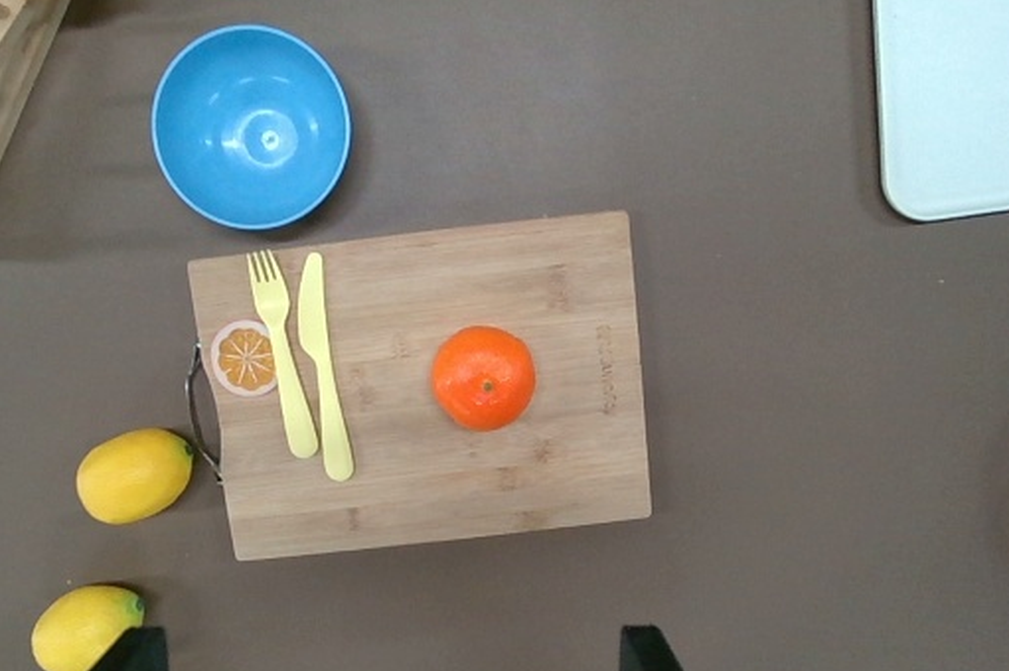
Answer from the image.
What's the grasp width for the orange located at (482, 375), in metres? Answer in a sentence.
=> A gripper closing on the orange located at (482, 375) needs an opening of about 0.073 m.
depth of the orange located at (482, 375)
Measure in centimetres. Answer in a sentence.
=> From where the picture was taken, the orange located at (482, 375) is about 52.5 cm away.
